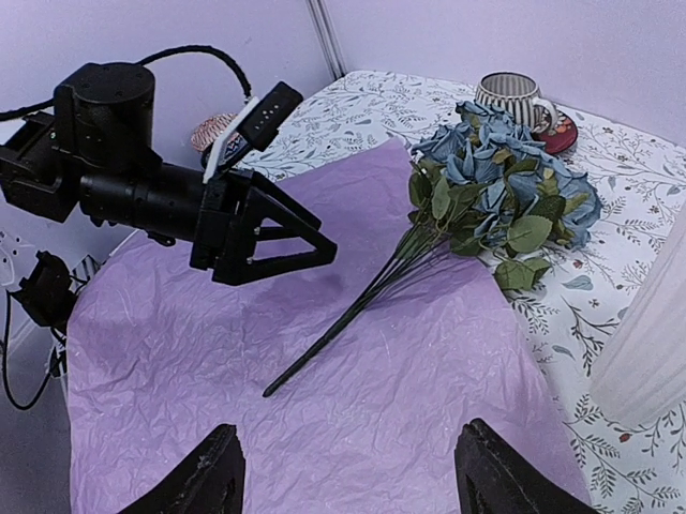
Tell me the distance from the viewpoint to the spot at pixel column 184, row 223. Give it in m.
Answer:
The photo places the spot at pixel column 184, row 223 at a depth of 0.251 metres.
Between the white ribbed vase at column 643, row 343 and the spot at pixel column 184, row 223, how far is it (m)?
Answer:
The straight-line distance between the spot at pixel column 184, row 223 and the white ribbed vase at column 643, row 343 is 0.318 metres.
what is distance between the spot at pixel column 88, row 53 and the spot at pixel column 81, row 172
Give it in m.
Answer:
In the real scene, the spot at pixel column 88, row 53 and the spot at pixel column 81, row 172 are separated by 0.466 metres, point to point.
I need to know which is nearer the camera, the spot at pixel column 147, row 218 or the white ribbed vase at column 643, row 343.
Answer:
The nearer to the camera, of the spot at pixel column 147, row 218 and the white ribbed vase at column 643, row 343, is the white ribbed vase at column 643, row 343.
Distance between the spot at pixel column 282, row 61 and the spot at pixel column 563, row 334 please
Give it in m.
Answer:
The spot at pixel column 563, row 334 lies at a distance from the spot at pixel column 282, row 61 of about 0.781 metres.
Straight-line distance, the spot at pixel column 316, row 441 to the spot at pixel column 147, row 218 (m)?
Answer:
A string stretched from the spot at pixel column 316, row 441 to the spot at pixel column 147, row 218 would measure 0.229 metres.
